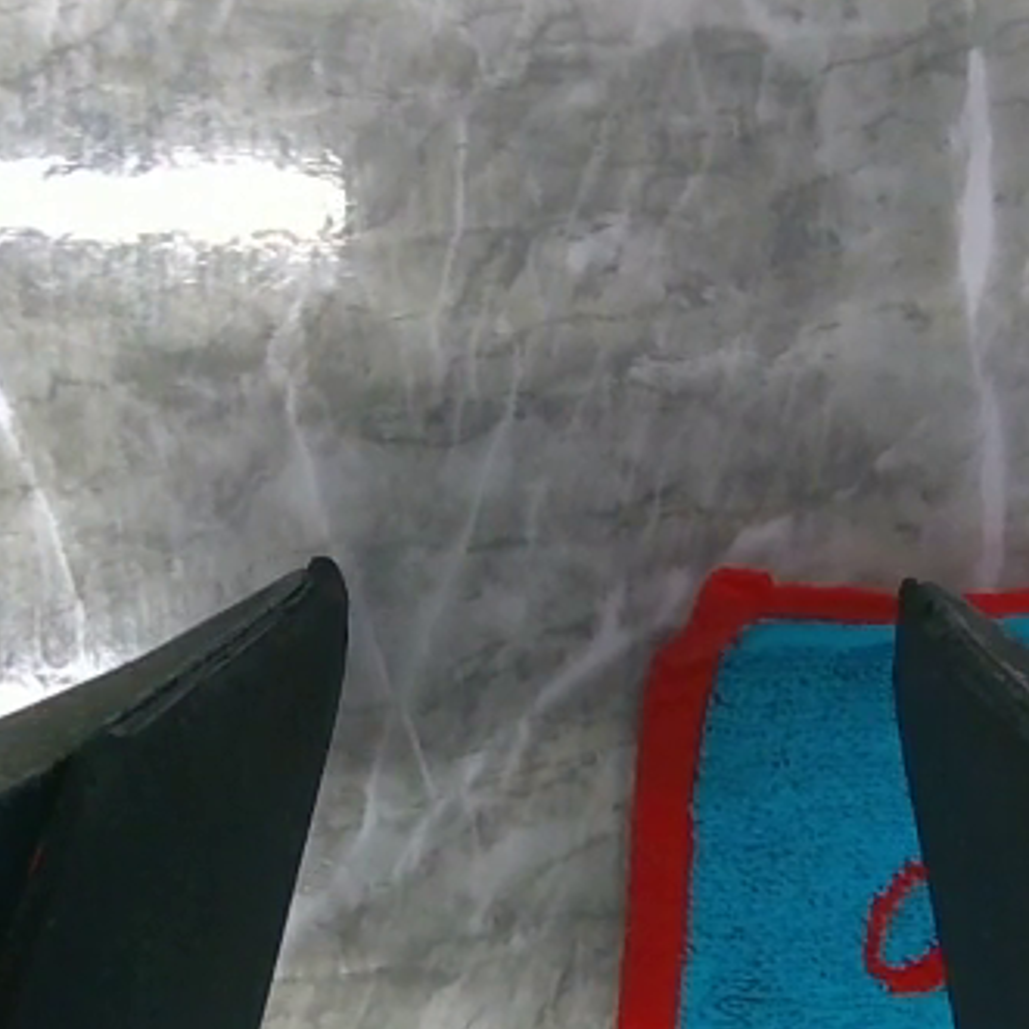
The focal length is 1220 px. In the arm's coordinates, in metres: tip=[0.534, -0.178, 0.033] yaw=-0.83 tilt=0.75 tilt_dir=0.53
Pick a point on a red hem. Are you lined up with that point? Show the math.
Red hem: at (741, 598)
Spot straight below the gripper: (601, 575)
Error right in the image ≈ 0.019 m
Error up in the image ≈ -0.003 m
Image right, in the arm's axes = (cos(yaw), sin(yaw)) = (cos(-0.83), sin(-0.83)) = (0.675, -0.738)
Image up, in the arm's axes = (-sin(yaw), cos(yaw)) = (0.738, 0.675)
Move = error right · image right + error up · image up = 0.019 · (0.675, -0.738) + (-0.003) · (0.738, 0.675) = (0.011, -0.016) m
Target = tip + move = (0.534, -0.178) + (0.011, -0.016) = (0.545, -0.194) m
Distance to move = √(0.011² + (-0.016)²) = 0.019 m
Lined up (within 0.02 m)? 0.019 < 0.02, so yes
